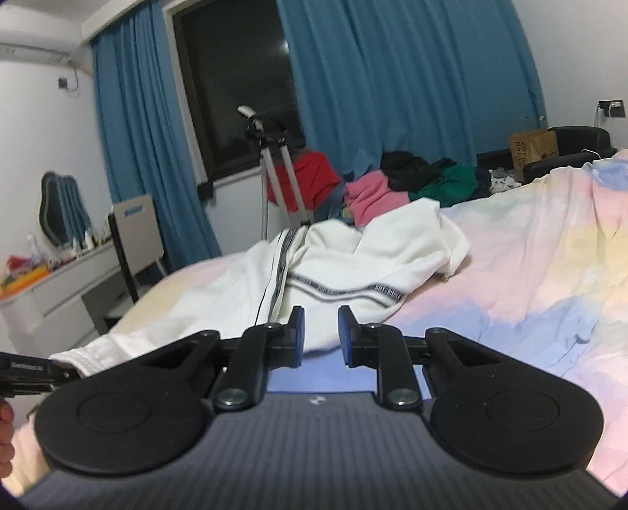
Query: Can you estimate how far the bedspread located at <529, 274> is from the brown paper bag located at <533, 151>? Report lengths in metres.
Result: 1.41
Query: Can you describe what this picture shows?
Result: A black gripper is held over a bed with pastel bedding and a white garment with dark stripes, in a bedroom with blue curtains, a white vanity and a pile of clothes in the background.
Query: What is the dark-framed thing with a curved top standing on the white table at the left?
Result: It is a vanity mirror.
Query: The brown paper bag located at <533, 151> and the bedspread located at <529, 274>: which one is nearer to the camera?
Result: bedspread
